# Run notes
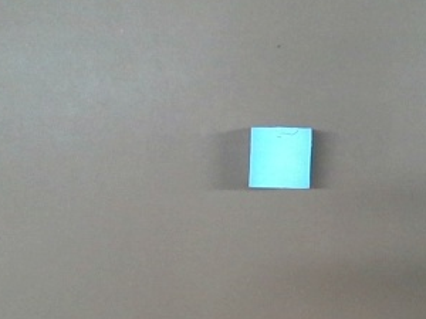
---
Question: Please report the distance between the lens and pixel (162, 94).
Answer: 24.1 inches

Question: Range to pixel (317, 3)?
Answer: 23.5 inches

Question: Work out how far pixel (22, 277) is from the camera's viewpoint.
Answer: 24.9 inches

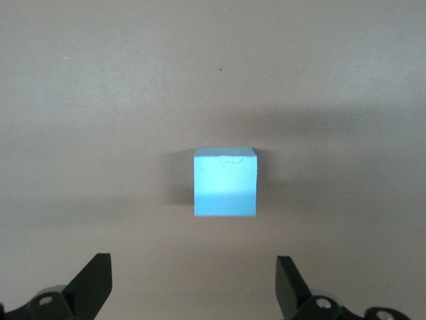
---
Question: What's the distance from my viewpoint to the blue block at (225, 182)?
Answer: 10.2 inches

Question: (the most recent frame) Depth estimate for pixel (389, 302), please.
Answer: 13.7 inches

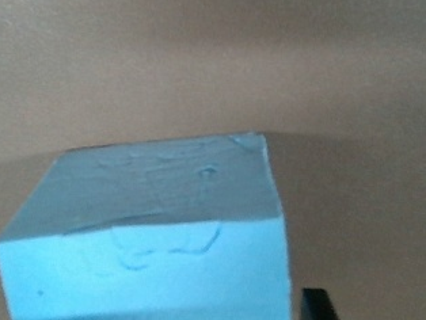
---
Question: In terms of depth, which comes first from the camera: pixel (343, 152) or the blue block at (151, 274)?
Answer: The blue block at (151, 274)

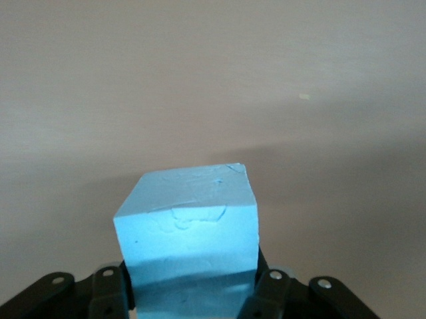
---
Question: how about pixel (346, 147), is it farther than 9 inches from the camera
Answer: Yes

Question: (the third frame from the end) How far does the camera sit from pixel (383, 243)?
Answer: 13.2 inches

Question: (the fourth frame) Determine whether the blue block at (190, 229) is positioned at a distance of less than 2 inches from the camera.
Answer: No

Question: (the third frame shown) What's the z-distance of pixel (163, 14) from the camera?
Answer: 5.7 inches

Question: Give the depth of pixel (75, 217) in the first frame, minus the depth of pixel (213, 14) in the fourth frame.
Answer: 15.1 inches

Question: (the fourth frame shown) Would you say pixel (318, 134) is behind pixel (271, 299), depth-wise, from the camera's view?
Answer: Yes

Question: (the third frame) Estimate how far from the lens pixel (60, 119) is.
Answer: 6.1 inches

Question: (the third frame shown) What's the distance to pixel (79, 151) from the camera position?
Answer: 6.2 inches

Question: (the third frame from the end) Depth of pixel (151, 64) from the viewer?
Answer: 11.8 inches

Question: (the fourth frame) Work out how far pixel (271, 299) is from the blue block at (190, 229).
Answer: 1.6 inches

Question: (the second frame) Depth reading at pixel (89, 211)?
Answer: 12.9 inches

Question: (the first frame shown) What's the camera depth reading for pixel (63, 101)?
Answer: 24.4 inches

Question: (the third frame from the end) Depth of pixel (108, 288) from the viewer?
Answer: 5.8 inches

